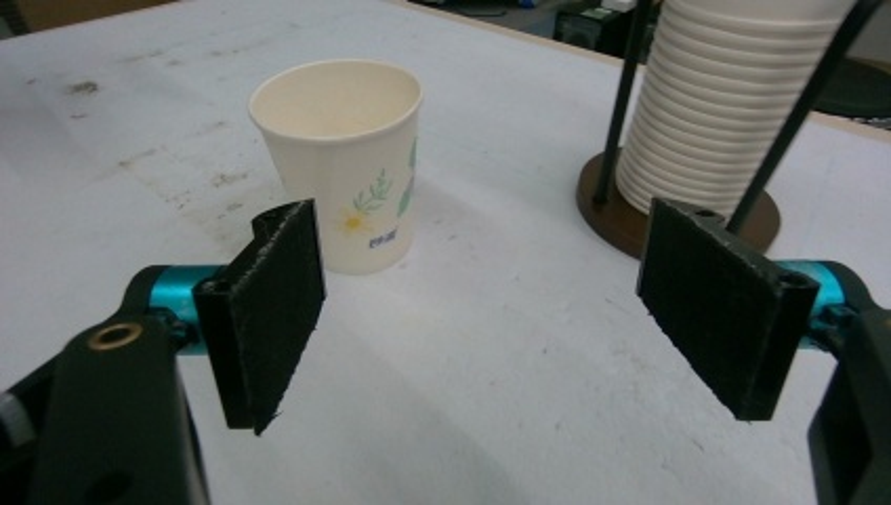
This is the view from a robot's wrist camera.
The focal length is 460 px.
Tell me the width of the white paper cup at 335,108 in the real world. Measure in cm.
Approximately 5.6 cm.
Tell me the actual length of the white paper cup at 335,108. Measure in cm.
Approximately 9.7 cm.
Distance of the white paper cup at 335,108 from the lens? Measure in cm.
Approximately 21.9 cm.
